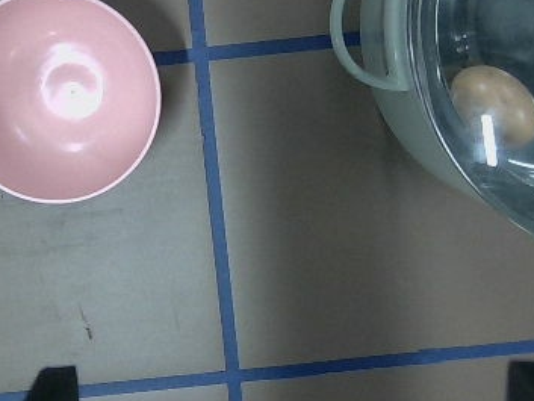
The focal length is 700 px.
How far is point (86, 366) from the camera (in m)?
0.519
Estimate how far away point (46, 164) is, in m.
0.478
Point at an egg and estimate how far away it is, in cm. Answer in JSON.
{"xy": [481, 88], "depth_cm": 41.9}
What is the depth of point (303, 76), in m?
0.491
